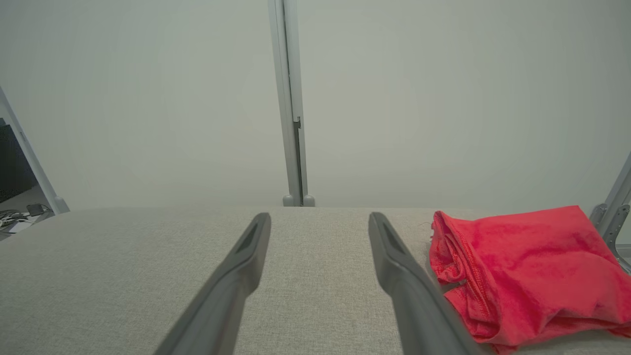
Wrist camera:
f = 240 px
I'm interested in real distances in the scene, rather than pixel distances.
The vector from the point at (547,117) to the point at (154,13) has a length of 1142 mm.
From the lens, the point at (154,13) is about 661 mm away.
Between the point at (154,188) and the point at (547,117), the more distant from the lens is the point at (154,188).
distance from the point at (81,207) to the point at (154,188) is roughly 392 mm
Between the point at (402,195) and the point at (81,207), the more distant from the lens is the point at (81,207).
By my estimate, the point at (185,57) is 706 mm from the camera.
